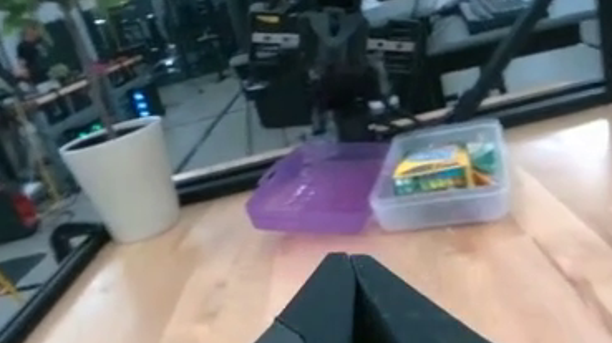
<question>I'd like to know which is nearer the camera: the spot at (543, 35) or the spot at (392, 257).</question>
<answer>The spot at (392, 257).</answer>
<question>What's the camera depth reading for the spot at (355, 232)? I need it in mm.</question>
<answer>548 millimeters.</answer>
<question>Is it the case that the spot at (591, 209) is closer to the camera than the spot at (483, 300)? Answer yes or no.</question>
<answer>No.</answer>
